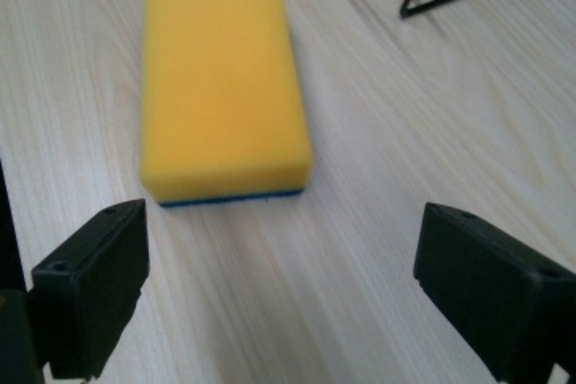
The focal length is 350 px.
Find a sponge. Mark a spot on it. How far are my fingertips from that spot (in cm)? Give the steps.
Where the fingertips would meet: at (274, 212), depth ≈ 11.2 cm
Sponge: at (226, 151), depth ≈ 13.9 cm
Forward = object depth - fingertip depth = 13.9 - 11.2 = 2.7 cm
Right of the fingertips ≈ -1.7 cm
Down from the fingertips ≈ -2.3 cm
Total distance = √(forward² + right² + down²) = √(2.7² + (-1.7)² + (-2.3)²) = 3.9 cm
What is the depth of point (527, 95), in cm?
18.6
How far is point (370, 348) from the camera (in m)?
0.144
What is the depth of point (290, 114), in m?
0.145
